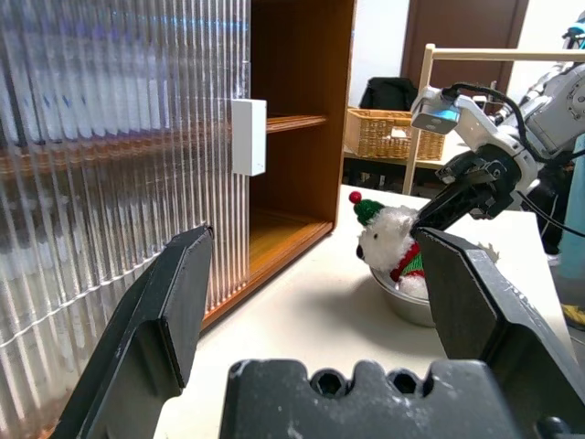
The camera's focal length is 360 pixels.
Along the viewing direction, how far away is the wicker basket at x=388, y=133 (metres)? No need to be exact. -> 1.07 metres, roughly.
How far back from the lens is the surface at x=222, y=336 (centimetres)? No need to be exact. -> About 30 centimetres.
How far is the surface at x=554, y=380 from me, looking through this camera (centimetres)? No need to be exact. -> I'd say 6 centimetres.
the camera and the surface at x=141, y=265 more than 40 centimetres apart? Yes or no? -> No.
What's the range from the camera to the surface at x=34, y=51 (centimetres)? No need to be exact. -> Around 17 centimetres.
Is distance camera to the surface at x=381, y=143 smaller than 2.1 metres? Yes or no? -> Yes.
